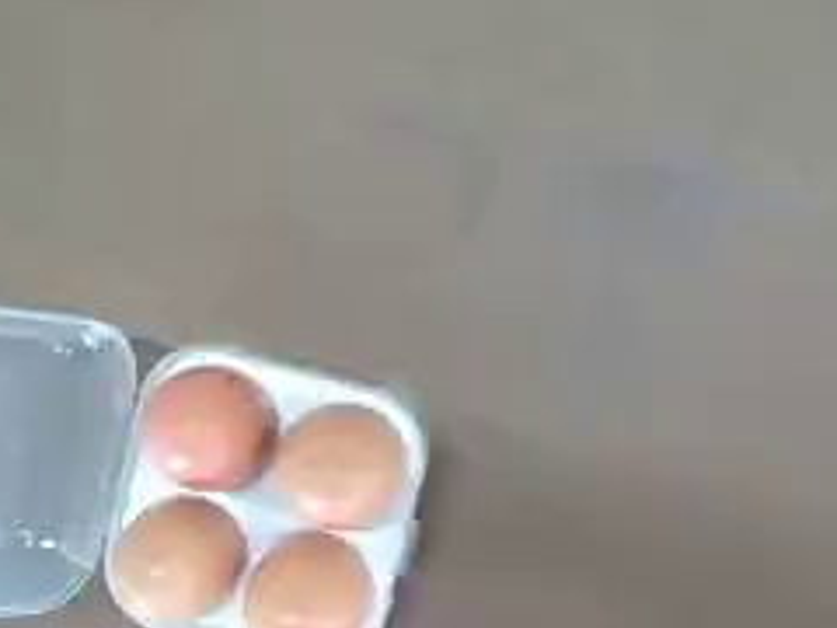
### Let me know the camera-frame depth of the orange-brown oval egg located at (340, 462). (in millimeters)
453

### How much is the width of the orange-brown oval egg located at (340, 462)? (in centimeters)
4.4

